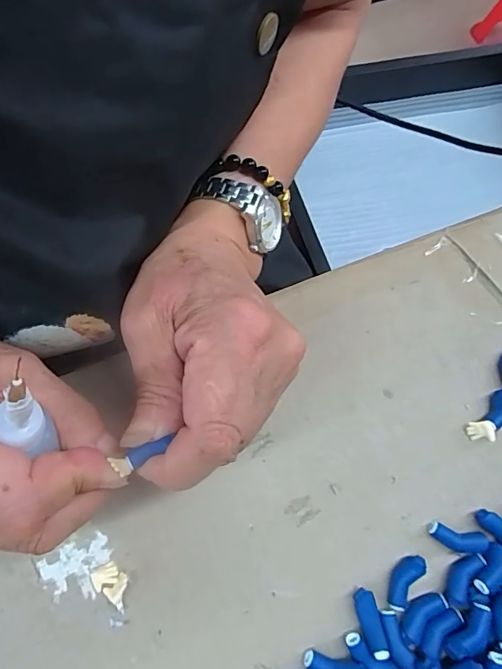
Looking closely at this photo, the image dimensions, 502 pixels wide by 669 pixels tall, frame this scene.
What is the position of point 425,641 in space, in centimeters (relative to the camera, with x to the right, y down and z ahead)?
(7.0, 12.6, 20.9)

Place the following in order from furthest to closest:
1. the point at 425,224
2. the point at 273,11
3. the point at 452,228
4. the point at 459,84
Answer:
the point at 459,84, the point at 425,224, the point at 452,228, the point at 273,11

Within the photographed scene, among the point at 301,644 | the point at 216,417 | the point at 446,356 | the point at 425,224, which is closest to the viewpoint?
the point at 216,417

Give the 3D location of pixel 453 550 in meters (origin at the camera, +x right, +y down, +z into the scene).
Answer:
(0.089, 0.097, 0.228)

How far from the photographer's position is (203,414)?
6.30 inches

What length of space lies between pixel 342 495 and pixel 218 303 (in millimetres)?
121

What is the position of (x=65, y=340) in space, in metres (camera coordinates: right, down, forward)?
(-0.086, 0.003, 0.204)

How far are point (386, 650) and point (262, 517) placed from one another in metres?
0.07

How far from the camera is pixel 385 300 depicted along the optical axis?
279 millimetres

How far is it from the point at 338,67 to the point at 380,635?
0.31m

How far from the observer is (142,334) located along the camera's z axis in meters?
0.18

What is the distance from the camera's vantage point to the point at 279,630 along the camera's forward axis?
0.21 m

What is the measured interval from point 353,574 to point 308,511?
0.03 metres

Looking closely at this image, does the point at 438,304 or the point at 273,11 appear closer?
the point at 273,11

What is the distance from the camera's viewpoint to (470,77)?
75.2 centimetres

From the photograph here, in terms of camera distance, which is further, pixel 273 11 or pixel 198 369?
pixel 273 11

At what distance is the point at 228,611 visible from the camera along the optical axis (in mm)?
207

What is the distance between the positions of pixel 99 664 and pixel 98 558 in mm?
39

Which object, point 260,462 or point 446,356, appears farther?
point 446,356

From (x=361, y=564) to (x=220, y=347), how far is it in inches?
5.12

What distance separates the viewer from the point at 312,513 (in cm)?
22.9

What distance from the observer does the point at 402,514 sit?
0.23 meters

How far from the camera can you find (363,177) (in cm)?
62.7
